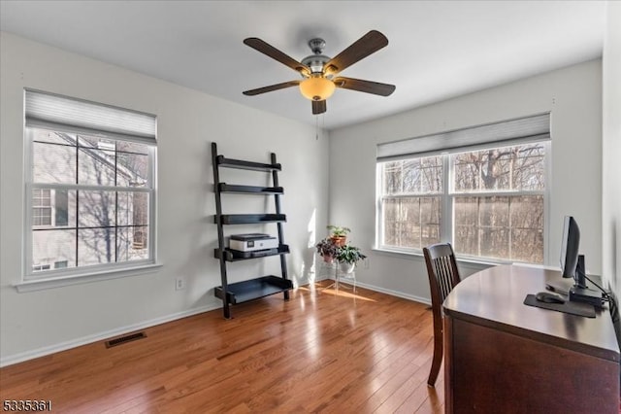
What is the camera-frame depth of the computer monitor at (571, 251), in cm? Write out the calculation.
Opposite edges: (573, 216), (567, 278)
True size across the view ~ 28.0 cm
Apparent size = sqrt((573 - 567)**2 + (278 - 216)**2) = 62 px
Focal length ~ 280 px
Distance = focal length * true size / apparent size = 280 * 28.0 / 62 = 126.5 cm
